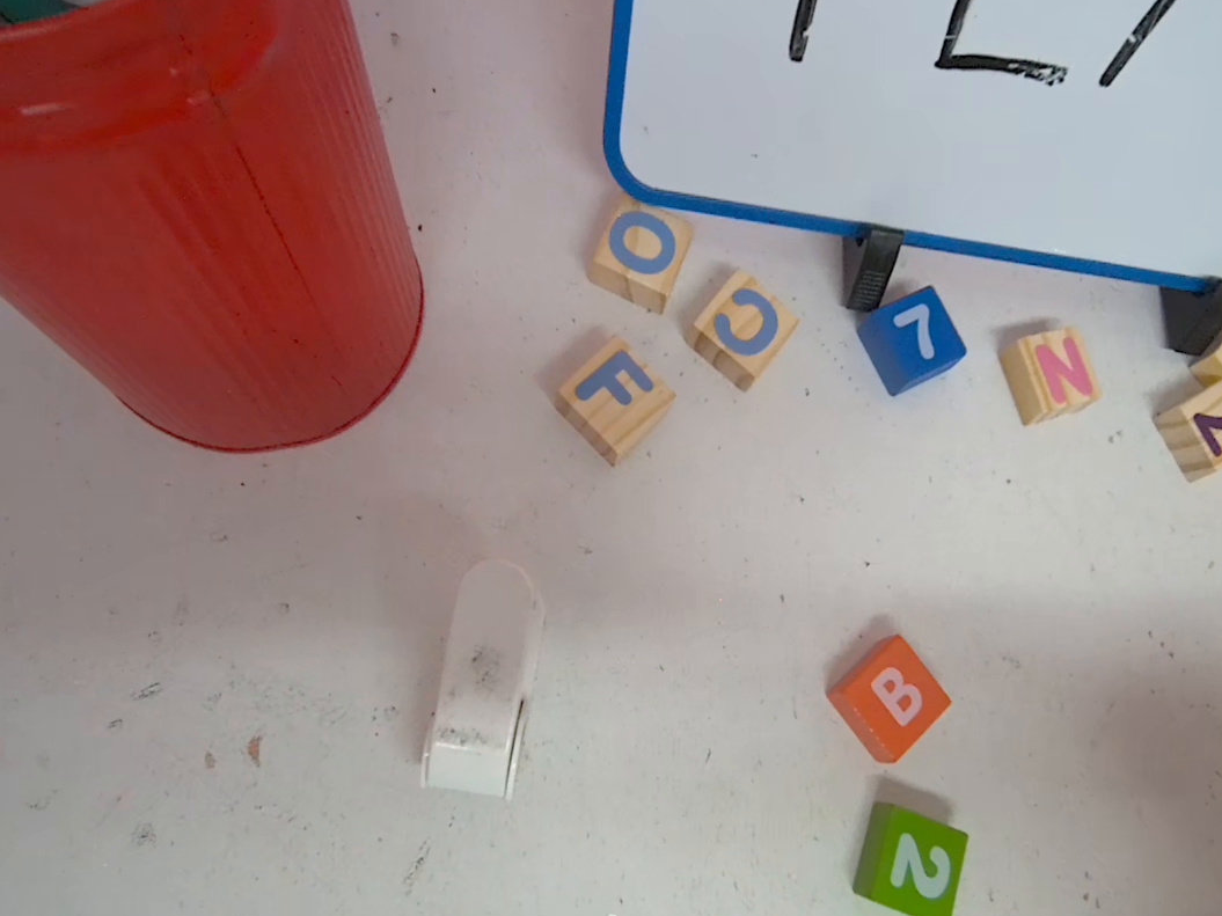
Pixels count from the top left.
Question: Could you tell me the width of the block at <890, 698>? Measure in cm. Format: JSON
Answer: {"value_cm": 3.2}

